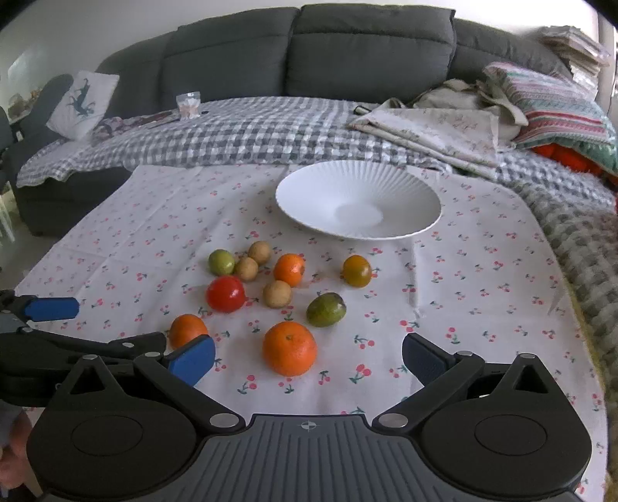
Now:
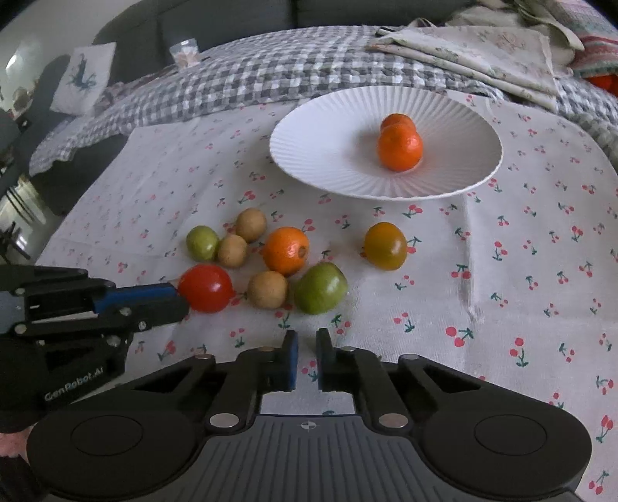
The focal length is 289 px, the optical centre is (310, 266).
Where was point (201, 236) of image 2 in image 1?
[222, 256]
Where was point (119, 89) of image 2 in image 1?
[118, 124]
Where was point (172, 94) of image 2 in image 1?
[178, 141]
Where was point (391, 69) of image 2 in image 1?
[365, 146]
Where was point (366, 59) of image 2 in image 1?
[345, 136]
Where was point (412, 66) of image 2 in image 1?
[381, 145]
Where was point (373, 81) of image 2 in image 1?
[349, 155]
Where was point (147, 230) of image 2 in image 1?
[163, 251]
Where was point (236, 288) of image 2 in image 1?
[248, 295]
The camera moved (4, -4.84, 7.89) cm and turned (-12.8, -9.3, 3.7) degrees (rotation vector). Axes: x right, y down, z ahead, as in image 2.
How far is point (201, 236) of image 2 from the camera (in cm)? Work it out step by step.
Match in image 1: (222, 256)
Lens distortion: too large to triangulate
Estimated depth ~ 21.4 cm
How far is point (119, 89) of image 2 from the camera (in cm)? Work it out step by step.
Match in image 1: (118, 124)
Lens distortion: too large to triangulate
Estimated depth ~ 72.4 cm
